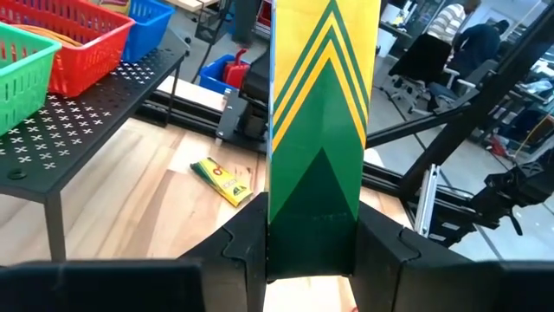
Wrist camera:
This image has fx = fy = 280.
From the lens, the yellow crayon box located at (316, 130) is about 3.1 in away.
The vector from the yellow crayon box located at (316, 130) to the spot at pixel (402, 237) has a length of 1.4 in.
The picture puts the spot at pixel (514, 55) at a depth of 17.4 in.
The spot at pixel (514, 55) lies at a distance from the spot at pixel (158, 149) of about 23.2 in.
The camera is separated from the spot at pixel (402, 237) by 2.6 in.
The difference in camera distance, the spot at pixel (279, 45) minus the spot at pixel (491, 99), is -15.8 in.
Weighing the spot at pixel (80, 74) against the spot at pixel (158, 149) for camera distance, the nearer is the spot at pixel (80, 74).
